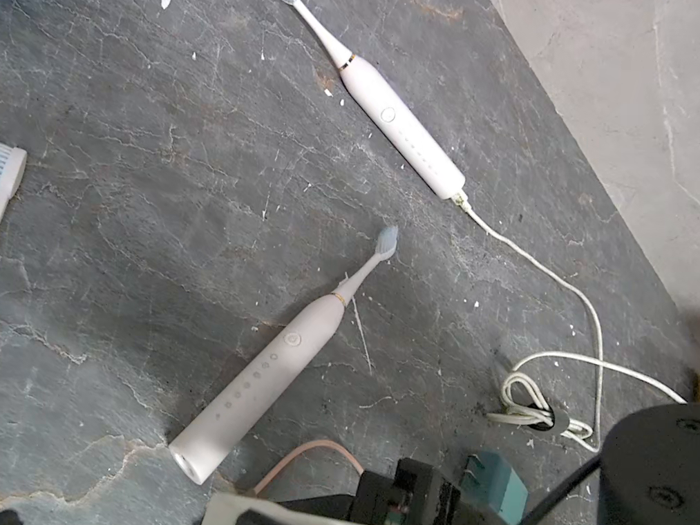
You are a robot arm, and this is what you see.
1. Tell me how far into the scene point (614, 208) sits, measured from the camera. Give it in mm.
669
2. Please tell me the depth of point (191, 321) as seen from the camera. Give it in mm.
244
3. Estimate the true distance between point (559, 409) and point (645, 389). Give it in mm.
205
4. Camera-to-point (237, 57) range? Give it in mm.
294
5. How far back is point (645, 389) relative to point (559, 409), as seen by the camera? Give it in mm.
144
